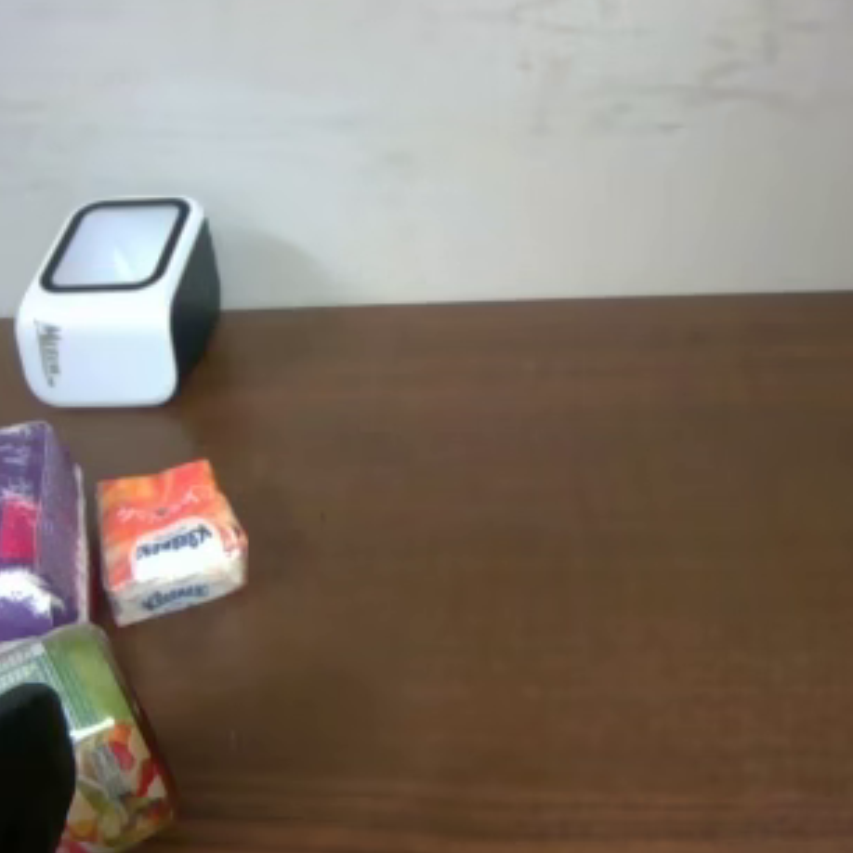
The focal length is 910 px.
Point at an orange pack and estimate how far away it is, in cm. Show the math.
Location: (171, 531)
Opposite edges: (104, 555), (235, 519)
Size in the image = √((235 - 104)² + (555 - 519)²) = 136 px
Real size ≈ 5.2 cm
Depth = focal length × real size / size in the image = 910 × 5.2 / 136 = 34.8 cm
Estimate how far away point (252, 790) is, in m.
0.291
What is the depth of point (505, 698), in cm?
32.0
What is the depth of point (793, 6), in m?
0.539
